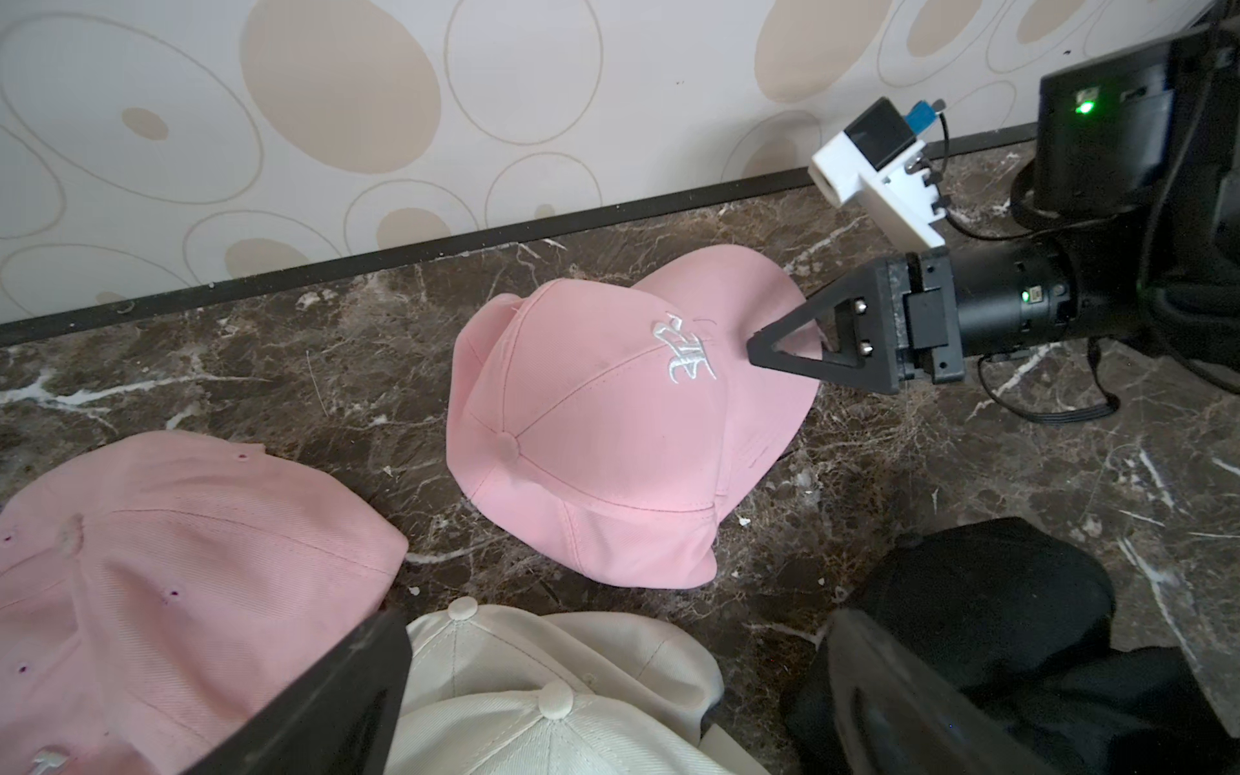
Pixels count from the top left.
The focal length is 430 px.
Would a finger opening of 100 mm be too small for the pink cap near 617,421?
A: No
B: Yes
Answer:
B: Yes
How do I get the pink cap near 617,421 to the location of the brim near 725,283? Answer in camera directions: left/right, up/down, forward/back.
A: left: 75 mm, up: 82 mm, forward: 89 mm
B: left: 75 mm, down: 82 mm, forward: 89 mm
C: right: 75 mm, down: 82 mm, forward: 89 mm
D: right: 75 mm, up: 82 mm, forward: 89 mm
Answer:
D: right: 75 mm, up: 82 mm, forward: 89 mm
